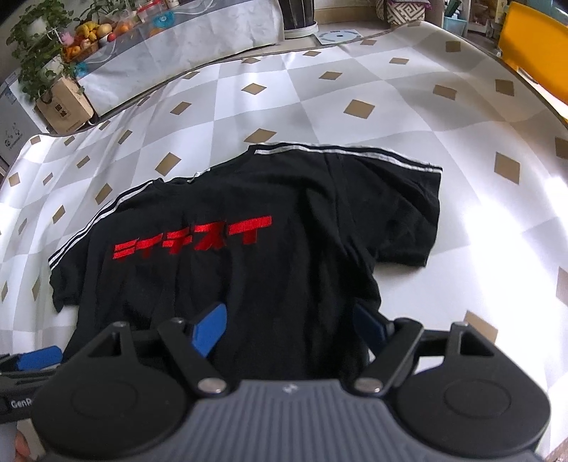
For this photo, is point (100, 205) or point (372, 278) closer to the camera?
Answer: Point (372, 278).
Q: distance between point (120, 229) and point (468, 320)? No need to be exact. Say it as you would aloud.
Answer: Forty-three centimetres.
Depth to point (120, 229), please. No need to be exact. Say it as you would aloud.
Answer: Thirty-two centimetres.
Depth reading at point (207, 316)? No need to be exact. Say it as you would aloud.
Answer: Eleven centimetres.
